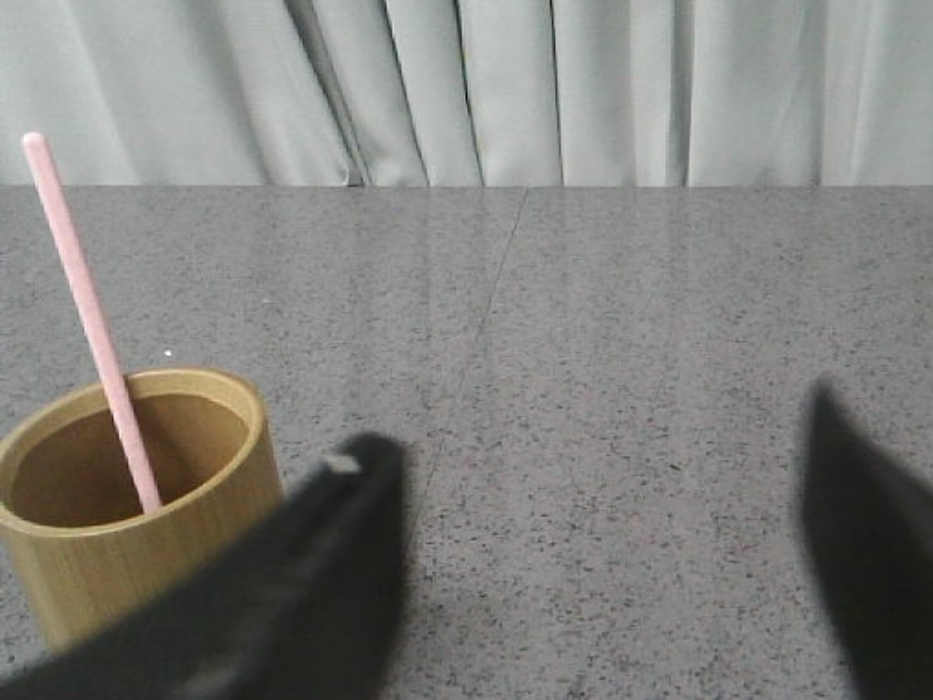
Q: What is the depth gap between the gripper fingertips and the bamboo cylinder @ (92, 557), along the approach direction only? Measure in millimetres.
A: 110
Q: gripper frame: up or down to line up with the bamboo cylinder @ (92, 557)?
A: down
